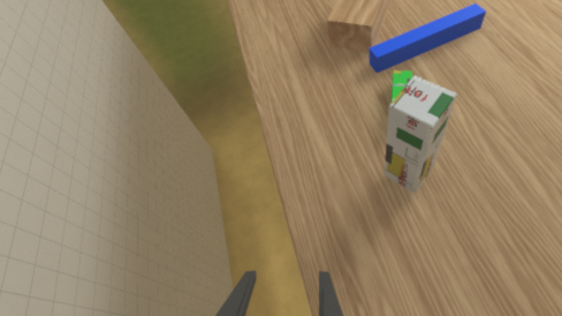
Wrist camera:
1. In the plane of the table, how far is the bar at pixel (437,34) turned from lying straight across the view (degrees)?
21
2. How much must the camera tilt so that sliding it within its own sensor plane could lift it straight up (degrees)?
57
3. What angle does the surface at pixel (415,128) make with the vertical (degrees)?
0
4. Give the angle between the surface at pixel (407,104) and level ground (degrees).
0
